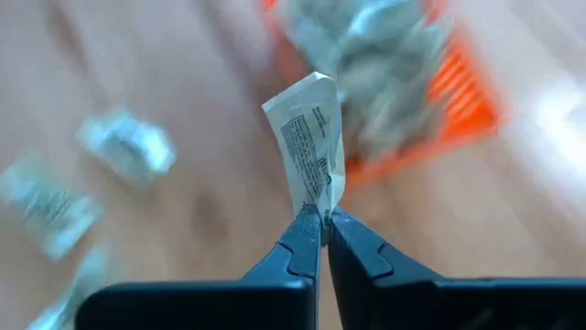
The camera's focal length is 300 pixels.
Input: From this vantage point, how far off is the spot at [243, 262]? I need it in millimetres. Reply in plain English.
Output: About 187 mm.
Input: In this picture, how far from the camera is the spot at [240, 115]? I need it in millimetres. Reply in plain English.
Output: 212 mm from the camera.
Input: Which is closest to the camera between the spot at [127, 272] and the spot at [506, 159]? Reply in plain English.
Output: The spot at [127, 272], by the look of it.
